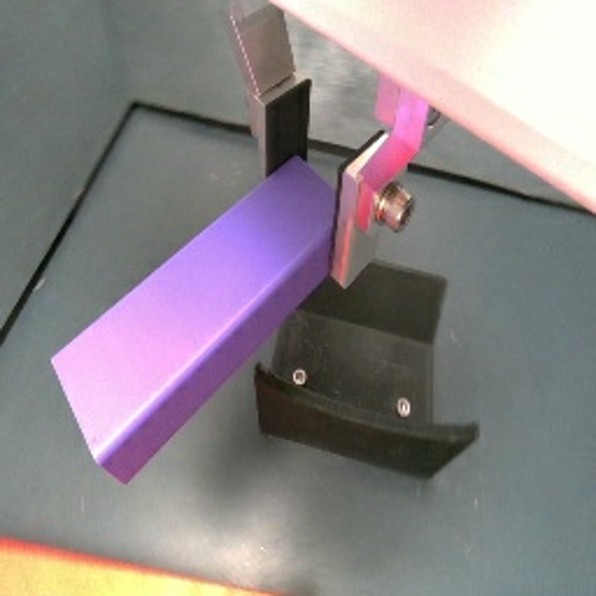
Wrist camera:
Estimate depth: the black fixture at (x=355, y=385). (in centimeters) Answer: 26.8
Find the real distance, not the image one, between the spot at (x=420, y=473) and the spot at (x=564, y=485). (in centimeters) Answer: 10.4
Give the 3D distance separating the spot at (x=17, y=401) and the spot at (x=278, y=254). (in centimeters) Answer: 23.7
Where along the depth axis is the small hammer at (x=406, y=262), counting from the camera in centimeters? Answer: No small hammer in view.
